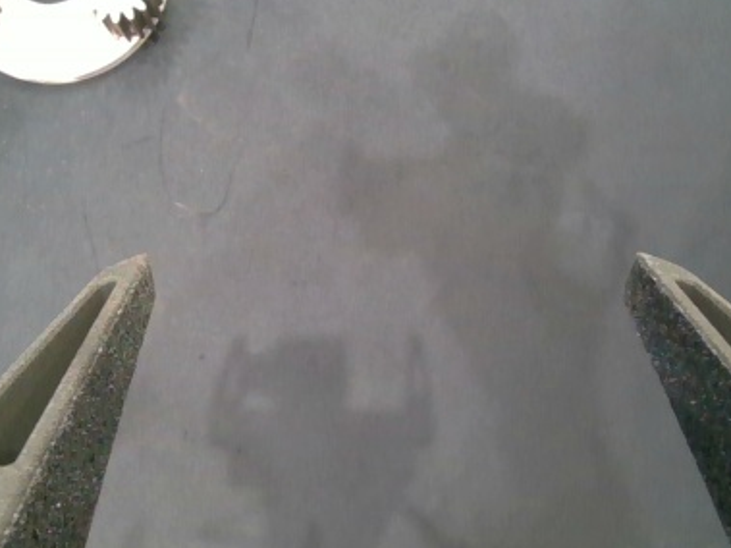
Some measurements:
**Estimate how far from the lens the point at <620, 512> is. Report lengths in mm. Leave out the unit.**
384

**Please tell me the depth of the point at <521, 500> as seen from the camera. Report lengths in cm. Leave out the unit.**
37.9

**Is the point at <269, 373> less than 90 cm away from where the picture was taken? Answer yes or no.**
yes

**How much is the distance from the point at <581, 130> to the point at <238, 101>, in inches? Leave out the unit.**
8.3

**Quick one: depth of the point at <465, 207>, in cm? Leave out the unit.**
38.7

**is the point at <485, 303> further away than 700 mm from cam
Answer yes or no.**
no

